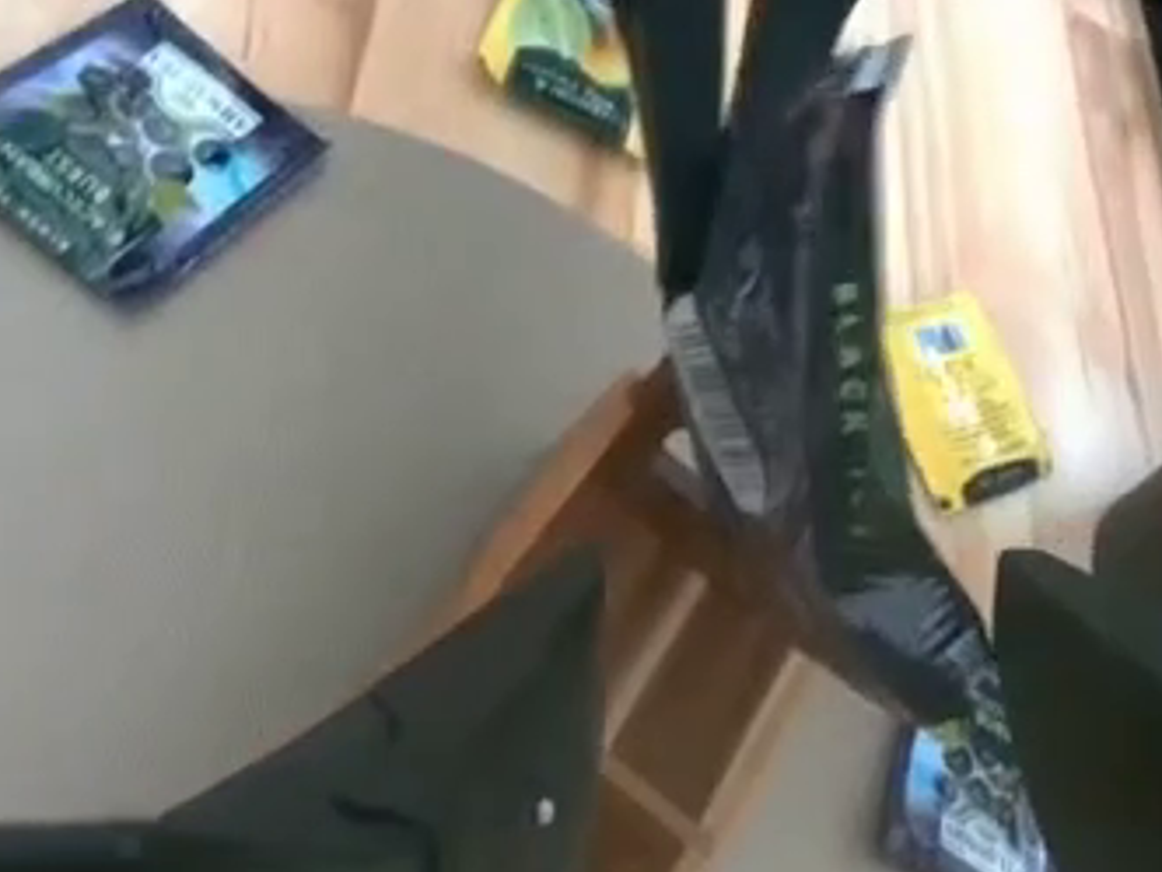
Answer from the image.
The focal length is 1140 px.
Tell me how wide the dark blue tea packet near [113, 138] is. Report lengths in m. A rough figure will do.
approximately 0.07 m
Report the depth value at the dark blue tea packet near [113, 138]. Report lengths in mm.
approximately 281 mm
